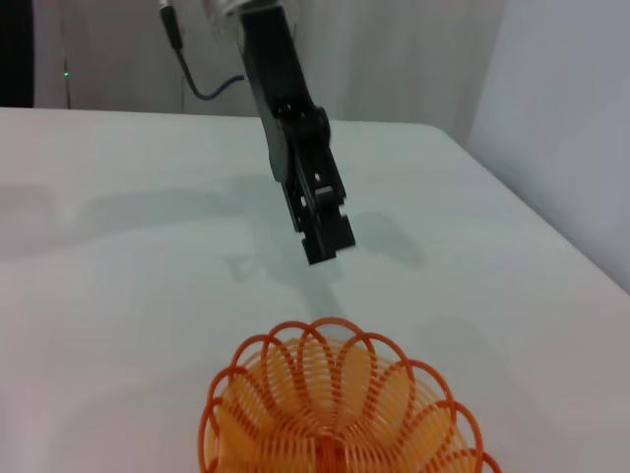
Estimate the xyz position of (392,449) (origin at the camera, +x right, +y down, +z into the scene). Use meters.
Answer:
(0.037, 0.112, 0.317)

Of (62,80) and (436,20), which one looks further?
(62,80)

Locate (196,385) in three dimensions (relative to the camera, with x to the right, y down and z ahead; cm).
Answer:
(-7.9, 9.3, 37.9)

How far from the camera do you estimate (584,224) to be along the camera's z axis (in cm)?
64.8

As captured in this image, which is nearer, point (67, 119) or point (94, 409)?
point (94, 409)

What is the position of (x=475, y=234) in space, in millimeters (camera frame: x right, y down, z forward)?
(160, -4, 620)

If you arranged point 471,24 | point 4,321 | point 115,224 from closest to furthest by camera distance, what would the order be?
point 4,321, point 115,224, point 471,24

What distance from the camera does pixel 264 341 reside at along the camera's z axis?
0.331 meters

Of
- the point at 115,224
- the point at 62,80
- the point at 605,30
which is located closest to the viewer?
the point at 115,224

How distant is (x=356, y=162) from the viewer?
732 mm

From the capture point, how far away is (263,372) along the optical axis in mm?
326

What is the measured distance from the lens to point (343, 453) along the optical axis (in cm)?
31.1

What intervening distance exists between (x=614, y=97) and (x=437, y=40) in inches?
19.84

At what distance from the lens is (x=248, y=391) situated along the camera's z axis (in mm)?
315

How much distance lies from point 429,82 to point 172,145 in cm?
58.0

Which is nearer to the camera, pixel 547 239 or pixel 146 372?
pixel 146 372

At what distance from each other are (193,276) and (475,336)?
22.9 cm

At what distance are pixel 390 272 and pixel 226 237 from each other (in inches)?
5.89

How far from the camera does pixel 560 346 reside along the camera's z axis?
0.479m

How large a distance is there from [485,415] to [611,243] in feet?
0.994

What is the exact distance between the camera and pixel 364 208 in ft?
2.065

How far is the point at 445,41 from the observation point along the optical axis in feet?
3.388

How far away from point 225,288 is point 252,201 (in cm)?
15.1
